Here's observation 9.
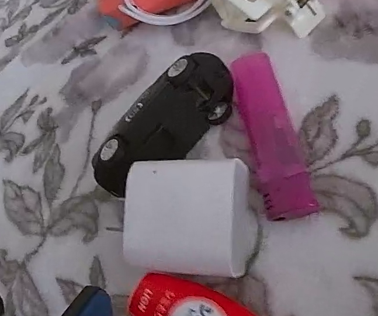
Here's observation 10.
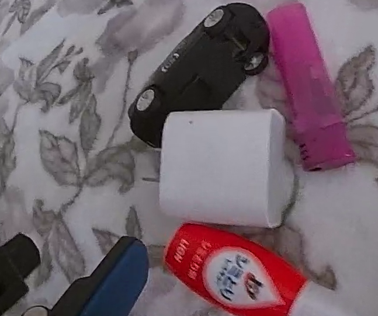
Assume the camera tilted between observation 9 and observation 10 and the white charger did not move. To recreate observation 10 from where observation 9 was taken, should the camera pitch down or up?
down
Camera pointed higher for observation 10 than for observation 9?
no
